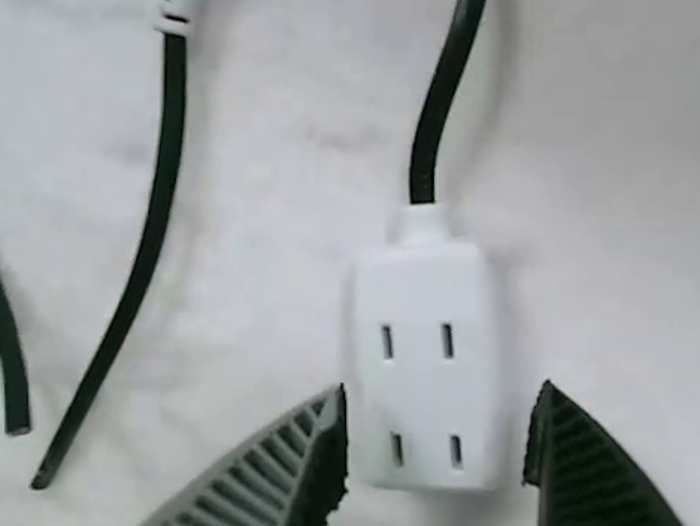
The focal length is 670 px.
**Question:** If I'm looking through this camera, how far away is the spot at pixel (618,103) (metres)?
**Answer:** About 0.127 m

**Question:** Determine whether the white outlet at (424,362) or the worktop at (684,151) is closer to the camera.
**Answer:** The worktop

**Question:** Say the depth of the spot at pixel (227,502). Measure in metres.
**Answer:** About 0.097 m

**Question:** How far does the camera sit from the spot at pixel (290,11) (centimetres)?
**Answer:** About 14.9 cm

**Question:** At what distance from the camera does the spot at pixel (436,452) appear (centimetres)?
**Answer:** About 14.7 cm

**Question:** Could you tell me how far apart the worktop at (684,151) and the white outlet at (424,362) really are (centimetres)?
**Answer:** About 6.6 cm

